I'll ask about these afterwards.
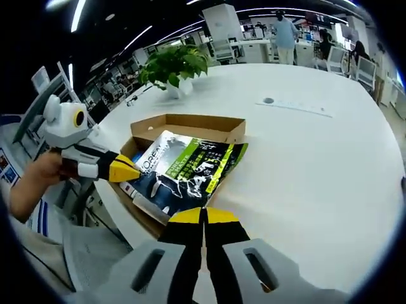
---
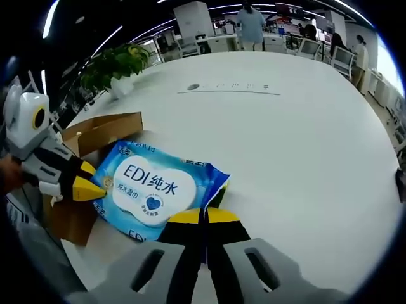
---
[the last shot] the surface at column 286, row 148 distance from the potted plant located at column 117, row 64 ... 684mm
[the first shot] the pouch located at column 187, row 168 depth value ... 175mm
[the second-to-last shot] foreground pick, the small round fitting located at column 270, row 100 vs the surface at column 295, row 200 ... The surface at column 295, row 200
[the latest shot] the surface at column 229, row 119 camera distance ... 241mm
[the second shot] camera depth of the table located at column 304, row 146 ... 166mm
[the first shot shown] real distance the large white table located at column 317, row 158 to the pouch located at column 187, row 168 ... 290mm
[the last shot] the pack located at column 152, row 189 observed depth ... 137mm
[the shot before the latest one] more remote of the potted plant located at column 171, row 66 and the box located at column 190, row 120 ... The potted plant
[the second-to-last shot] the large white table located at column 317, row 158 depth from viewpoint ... 228mm
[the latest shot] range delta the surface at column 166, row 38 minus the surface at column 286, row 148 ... 3873mm
